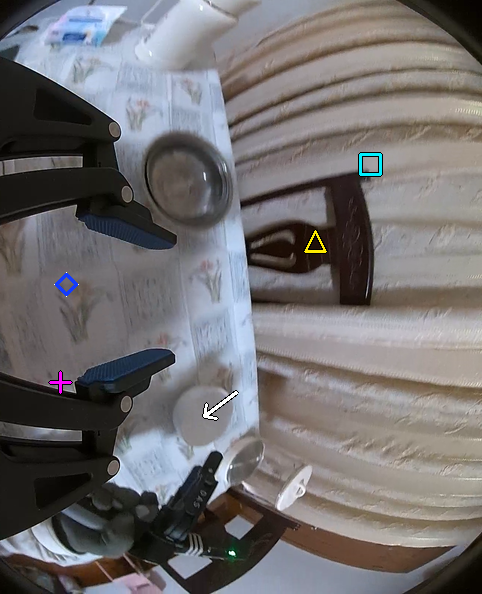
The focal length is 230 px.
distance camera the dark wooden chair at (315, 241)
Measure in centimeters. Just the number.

59.6

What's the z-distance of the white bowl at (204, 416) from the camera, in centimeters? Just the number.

34.3

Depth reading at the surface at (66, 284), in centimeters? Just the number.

22.9

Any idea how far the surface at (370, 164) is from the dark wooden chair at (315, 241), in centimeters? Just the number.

27.9

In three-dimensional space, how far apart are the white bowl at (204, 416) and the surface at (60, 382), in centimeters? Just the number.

23.1

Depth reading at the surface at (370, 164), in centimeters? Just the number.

44.1

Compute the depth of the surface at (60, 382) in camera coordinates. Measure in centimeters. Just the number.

22.2

